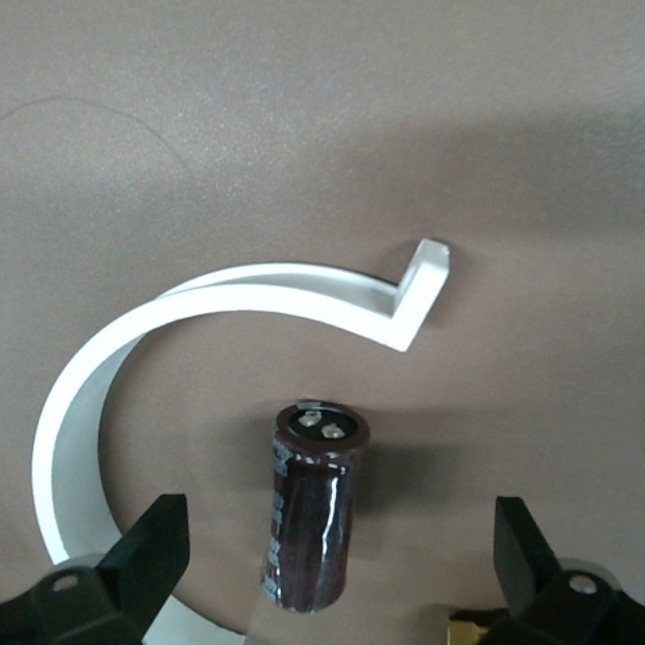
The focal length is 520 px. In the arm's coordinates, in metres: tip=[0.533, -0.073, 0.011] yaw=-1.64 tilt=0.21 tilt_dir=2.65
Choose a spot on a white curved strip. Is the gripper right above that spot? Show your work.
White curved strip: pixel (210, 298)
Where the gripper would land: (341, 525)
Gap right in the image ≈ -0.030 m
Gap up in the image ≈ 0.075 m
Image right, in the arm's axes = (cos(yaw), sin(yaw)) = (cos(-1.64), sin(-1.64)) = (-0.069, -0.998)
Image up, in the arm's axes = (-sin(yaw), cos(yaw)) = (0.998, -0.069)
Move = gap right × image right + gap up × image up = -0.030 × (-0.069, -0.998) + 0.075 × (0.998, -0.069) = (0.077, 0.025) m
Target = tip + move = (0.533, -0.073) + (0.077, 0.025) = (0.610, -0.048) m
Length of the move = √(0.077² + 0.025²) = 0.081 m
Lined up (within 0.02 m)? 0.081 ≥ 0.02, so no
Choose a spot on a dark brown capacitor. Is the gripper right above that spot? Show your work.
Dark brown capacitor: pixel (316, 507)
Where the gripper would land: (341, 525)
Gap right in the image ≈ -0.005 m
Gap up in the image ≈ 0.012 m
Image right, in the arm's axes = (cos(yaw), sin(yaw)) = (cos(-1.64), sin(-1.64)) = (-0.069, -0.998)
Image up, in the arm's axes = (-sin(yaw), cos(yaw)) = (0.998, -0.069)
Move = gap right × image right + gap up × image up = -0.005 × (-0.069, -0.998) + 0.012 × (0.998, -0.069) = (0.012, 0.004) m
Target = tip + move = (0.533, -0.073) + (0.012, 0.004) = (0.545, -0.069) m
Length of the move = √(0.012² + 0.004²) = 0.013 m
Lined up (within 0.02 m)? 0.013 < 0.02, so yes
